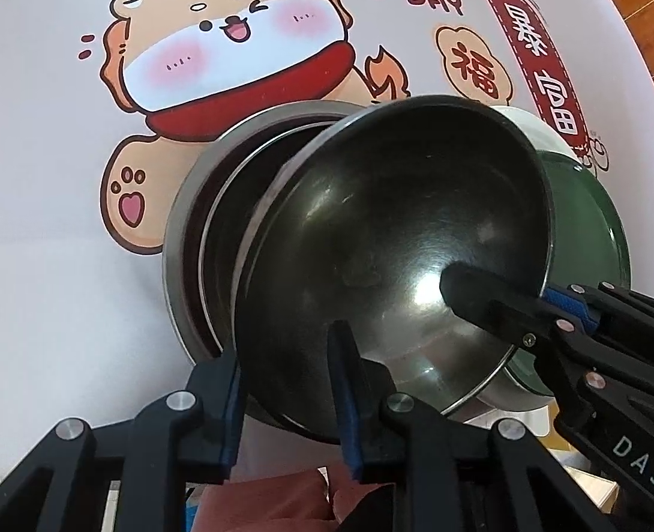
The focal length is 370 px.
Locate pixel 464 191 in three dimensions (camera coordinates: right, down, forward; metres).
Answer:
(0.050, -0.026, 0.124)

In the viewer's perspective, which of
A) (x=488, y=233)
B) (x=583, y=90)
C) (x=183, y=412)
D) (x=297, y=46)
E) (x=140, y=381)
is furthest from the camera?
(x=583, y=90)

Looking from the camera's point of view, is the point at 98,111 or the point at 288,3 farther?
the point at 288,3

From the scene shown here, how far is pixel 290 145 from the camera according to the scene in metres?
0.149

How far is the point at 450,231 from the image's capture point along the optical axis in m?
0.134

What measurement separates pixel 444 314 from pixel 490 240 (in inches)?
1.38

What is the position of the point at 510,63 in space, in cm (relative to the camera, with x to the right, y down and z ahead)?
(18.1, -18.5, 28.2)

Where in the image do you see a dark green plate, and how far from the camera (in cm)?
(593,217), 24.2 cm

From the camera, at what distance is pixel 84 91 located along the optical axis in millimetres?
171

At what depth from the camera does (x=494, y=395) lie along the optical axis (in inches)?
8.50

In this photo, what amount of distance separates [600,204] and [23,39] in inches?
18.17

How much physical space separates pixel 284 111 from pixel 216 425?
0.132 m

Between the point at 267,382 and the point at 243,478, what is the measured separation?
122 millimetres

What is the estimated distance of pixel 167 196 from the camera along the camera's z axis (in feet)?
0.607

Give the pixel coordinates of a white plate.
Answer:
[527,127]

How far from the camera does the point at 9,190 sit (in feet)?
0.505

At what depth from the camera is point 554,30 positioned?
32.5 centimetres

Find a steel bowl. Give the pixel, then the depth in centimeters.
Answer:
[395,205], 12.6 centimeters

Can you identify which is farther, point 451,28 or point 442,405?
point 451,28

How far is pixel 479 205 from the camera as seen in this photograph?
12.6 centimetres
